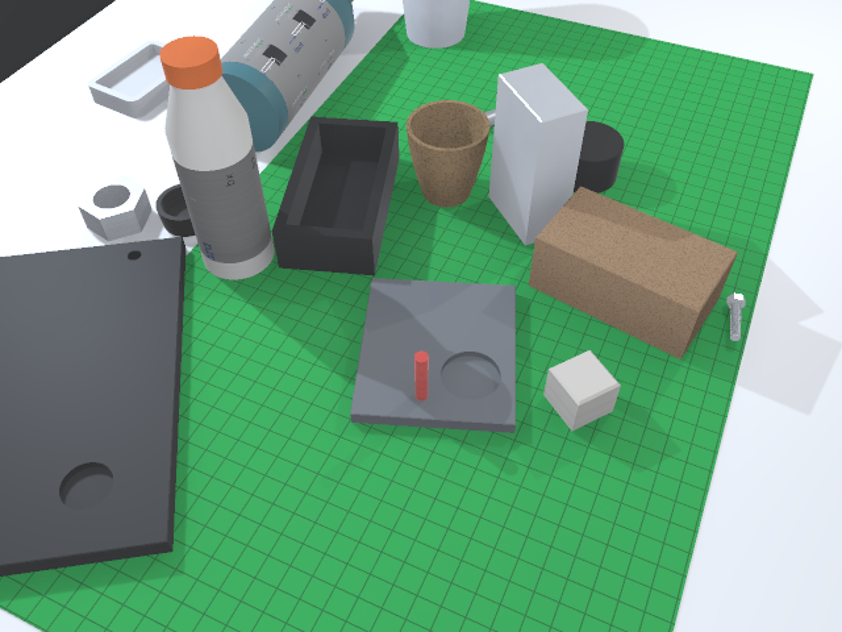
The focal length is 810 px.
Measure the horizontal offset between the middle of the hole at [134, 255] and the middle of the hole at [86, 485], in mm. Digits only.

164

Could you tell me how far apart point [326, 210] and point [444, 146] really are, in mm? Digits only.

94

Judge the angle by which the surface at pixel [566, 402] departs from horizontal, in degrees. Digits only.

89

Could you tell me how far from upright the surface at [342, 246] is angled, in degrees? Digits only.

0

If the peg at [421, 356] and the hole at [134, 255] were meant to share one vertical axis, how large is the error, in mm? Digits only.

212

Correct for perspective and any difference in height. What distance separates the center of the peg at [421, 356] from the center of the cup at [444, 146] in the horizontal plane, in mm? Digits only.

181

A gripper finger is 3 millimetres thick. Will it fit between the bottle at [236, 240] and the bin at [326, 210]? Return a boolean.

true

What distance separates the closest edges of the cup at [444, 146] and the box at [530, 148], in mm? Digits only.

3

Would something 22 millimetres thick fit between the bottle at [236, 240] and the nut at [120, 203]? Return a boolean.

true

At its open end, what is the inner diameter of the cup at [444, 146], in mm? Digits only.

49

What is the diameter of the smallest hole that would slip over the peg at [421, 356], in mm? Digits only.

7

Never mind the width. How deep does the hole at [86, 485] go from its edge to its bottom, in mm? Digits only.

5

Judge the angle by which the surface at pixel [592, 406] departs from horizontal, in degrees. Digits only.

89

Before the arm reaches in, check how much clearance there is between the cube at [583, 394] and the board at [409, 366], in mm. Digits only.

16

